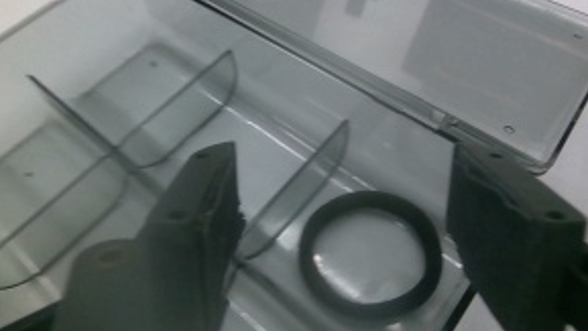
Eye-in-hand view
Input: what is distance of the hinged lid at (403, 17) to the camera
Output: About 8.2 in.
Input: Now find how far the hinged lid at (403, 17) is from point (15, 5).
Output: Estimated: 8.4 in.
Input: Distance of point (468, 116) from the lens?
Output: Around 7.0 in.
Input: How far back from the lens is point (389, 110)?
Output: About 5.4 in from the camera.
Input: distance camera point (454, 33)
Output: It's 7.9 in away.
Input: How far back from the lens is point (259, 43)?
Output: It's 6.4 in away.
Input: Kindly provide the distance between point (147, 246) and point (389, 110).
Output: roughly 3.5 in
